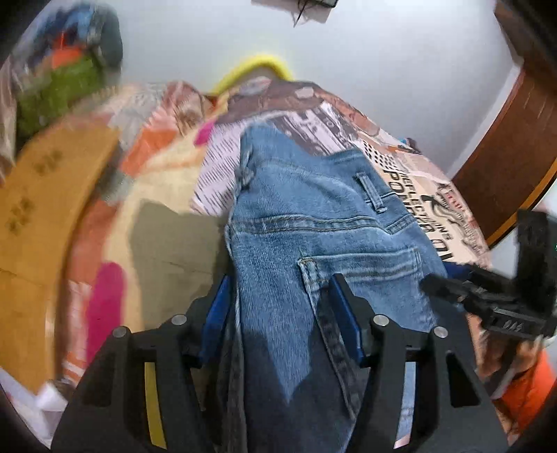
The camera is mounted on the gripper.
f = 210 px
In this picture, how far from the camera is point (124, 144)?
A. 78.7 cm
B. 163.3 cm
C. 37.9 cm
C

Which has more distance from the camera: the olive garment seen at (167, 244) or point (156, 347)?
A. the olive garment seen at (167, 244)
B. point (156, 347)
A

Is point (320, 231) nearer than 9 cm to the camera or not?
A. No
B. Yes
A

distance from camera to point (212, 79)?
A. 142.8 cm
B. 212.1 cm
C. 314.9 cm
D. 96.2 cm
D

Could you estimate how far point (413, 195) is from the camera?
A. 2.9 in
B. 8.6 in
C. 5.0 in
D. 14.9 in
D

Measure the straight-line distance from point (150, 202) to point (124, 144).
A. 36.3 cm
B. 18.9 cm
A

